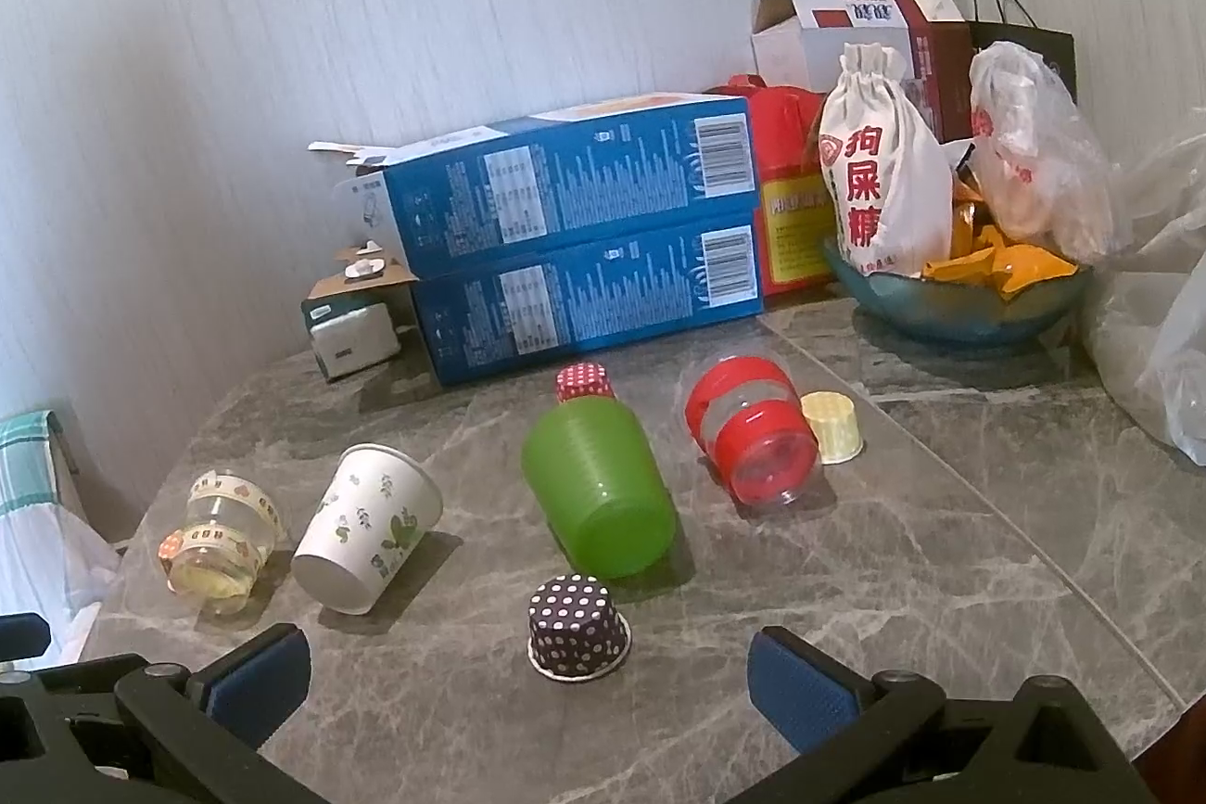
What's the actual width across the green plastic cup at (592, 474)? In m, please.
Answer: 0.061 metres or so.
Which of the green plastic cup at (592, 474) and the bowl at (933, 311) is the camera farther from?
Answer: That would be the bowl.
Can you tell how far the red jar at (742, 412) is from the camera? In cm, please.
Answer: About 35.7 centimetres.
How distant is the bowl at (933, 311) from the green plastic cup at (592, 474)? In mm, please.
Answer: That's roughly 292 millimetres.
